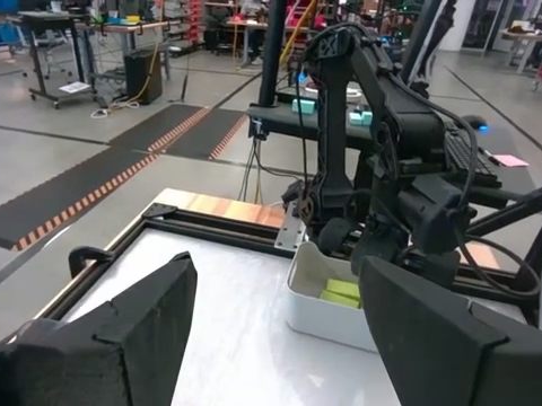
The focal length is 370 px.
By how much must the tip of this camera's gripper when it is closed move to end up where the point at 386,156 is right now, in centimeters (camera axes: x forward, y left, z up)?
(33.7, -13.5, 7.6)

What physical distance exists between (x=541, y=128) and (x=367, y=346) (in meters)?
4.409

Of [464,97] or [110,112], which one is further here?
[464,97]

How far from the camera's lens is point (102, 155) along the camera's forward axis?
2.969 m

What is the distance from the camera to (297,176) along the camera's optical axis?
2.721 metres

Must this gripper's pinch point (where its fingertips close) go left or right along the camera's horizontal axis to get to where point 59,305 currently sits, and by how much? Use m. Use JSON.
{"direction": "left", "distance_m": 0.339}

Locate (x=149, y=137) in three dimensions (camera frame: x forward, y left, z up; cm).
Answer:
(333.7, 113.2, 61.5)

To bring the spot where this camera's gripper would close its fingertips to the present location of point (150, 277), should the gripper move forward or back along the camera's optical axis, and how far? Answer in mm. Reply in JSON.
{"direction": "back", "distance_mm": 23}

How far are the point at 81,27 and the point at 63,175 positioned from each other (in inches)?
79.52

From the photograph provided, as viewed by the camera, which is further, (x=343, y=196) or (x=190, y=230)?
(x=190, y=230)

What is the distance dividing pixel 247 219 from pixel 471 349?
76.5cm

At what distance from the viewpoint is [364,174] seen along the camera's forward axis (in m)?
1.040

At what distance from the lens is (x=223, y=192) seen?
2.594 m

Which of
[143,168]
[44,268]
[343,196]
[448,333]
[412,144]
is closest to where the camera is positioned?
[448,333]

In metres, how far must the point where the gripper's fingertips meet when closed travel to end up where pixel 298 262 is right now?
0.528

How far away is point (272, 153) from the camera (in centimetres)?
308.1

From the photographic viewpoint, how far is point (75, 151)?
297.4 centimetres

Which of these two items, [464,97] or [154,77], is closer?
[154,77]

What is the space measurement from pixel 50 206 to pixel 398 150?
95.52 inches

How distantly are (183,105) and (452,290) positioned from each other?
3948 millimetres

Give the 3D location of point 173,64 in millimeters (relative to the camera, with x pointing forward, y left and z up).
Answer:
(5522, 1503, 2122)

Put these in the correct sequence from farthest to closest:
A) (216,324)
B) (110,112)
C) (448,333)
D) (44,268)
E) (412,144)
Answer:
(110,112), (44,268), (216,324), (412,144), (448,333)

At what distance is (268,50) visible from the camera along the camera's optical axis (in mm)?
1045

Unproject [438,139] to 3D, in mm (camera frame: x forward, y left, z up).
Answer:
(435, -193, 74)

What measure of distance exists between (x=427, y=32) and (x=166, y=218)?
28.59 inches

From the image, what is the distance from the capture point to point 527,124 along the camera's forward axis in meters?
4.017

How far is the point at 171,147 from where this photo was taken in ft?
10.484
